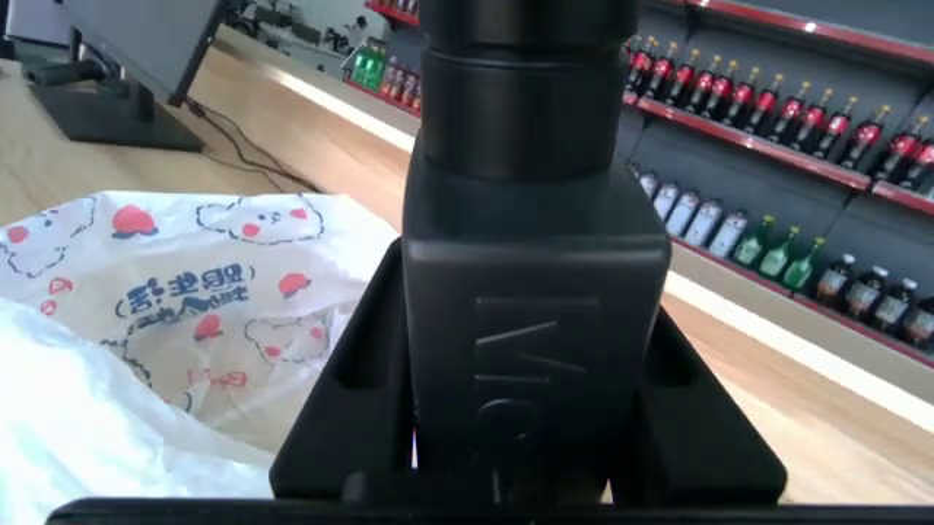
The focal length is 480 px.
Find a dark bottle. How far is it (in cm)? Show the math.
Location: (838, 124)
Edge pixels: (820, 157), (854, 96)
Apparent size = √((854 - 820)² + (157 - 96)²) = 70 px
Physical size ≈ 24.0 cm
Depth = focal length × physical size / apparent size = 480 × 24.0 / 70 = 164.6 cm
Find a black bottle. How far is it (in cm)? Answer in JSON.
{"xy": [682, 85], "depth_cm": 186.9}
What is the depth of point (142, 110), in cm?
73.8
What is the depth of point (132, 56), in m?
0.636
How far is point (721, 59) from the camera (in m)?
1.871
